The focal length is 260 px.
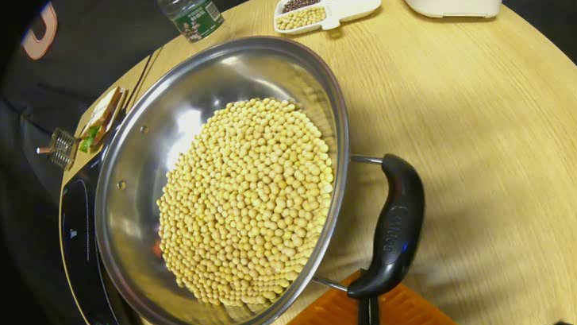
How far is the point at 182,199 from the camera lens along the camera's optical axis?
22.8cm

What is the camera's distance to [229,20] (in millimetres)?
425

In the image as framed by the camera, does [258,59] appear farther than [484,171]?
Yes

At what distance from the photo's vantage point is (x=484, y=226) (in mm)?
122

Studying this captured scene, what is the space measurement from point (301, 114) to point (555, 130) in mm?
218

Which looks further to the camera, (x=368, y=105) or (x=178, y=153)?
(x=178, y=153)

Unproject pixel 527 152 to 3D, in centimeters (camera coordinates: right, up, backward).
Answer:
(17.2, 0.9, -12.5)

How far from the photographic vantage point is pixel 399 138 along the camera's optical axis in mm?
176

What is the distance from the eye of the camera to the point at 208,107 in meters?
0.26

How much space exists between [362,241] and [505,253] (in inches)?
3.93

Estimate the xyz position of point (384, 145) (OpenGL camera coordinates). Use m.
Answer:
(0.071, 0.014, -0.179)

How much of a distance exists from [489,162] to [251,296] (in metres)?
0.20

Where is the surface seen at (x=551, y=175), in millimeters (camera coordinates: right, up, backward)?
(185, -11, -109)

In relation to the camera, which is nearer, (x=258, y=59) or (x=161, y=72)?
(x=258, y=59)

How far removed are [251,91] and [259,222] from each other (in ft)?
0.45

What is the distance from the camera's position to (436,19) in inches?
8.63

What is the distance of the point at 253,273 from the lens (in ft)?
0.55

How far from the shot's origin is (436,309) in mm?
77

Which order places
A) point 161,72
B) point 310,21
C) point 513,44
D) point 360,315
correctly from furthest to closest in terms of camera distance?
1. point 161,72
2. point 310,21
3. point 513,44
4. point 360,315

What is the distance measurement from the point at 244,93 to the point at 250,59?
0.04 metres

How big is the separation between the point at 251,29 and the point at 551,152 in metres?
0.43

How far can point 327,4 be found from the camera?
28.7 centimetres

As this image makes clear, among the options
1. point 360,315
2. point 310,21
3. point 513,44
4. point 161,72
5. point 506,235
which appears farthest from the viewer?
point 161,72
